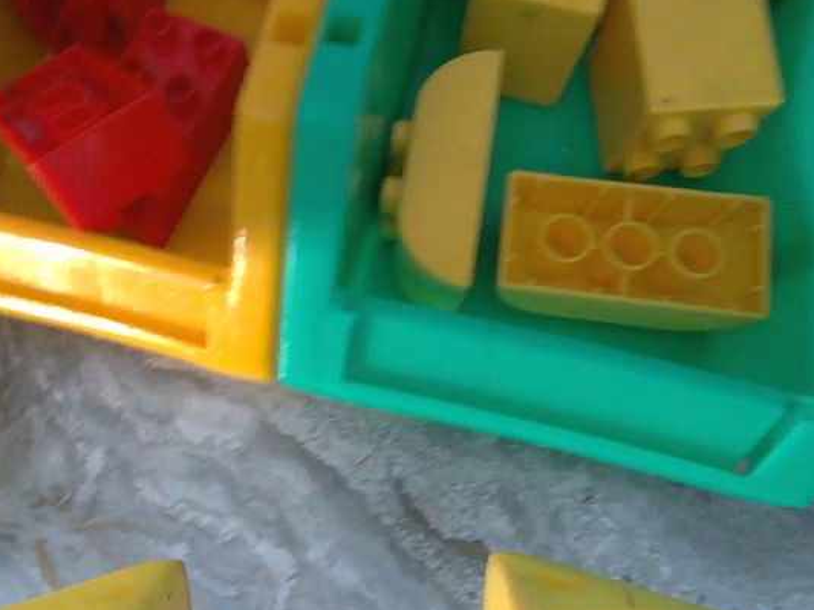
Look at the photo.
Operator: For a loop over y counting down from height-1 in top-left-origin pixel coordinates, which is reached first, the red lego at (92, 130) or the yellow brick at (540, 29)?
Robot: the red lego
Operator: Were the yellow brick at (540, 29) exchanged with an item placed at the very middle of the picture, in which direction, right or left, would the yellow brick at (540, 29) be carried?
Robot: left
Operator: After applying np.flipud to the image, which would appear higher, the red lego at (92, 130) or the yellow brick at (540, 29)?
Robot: the red lego
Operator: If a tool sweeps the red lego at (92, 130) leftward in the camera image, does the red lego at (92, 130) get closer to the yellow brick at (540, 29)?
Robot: no
